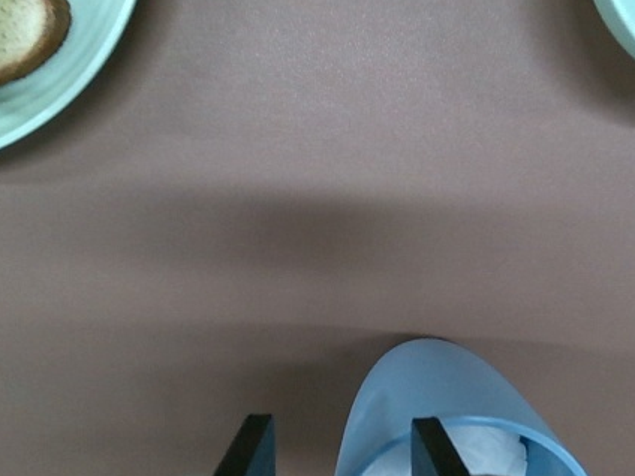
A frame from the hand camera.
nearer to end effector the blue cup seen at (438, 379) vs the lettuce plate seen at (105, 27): the blue cup
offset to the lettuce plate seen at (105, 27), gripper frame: left by 0.089 m, then up by 0.130 m, then forward by 0.056 m
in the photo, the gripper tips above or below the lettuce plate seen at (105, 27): below
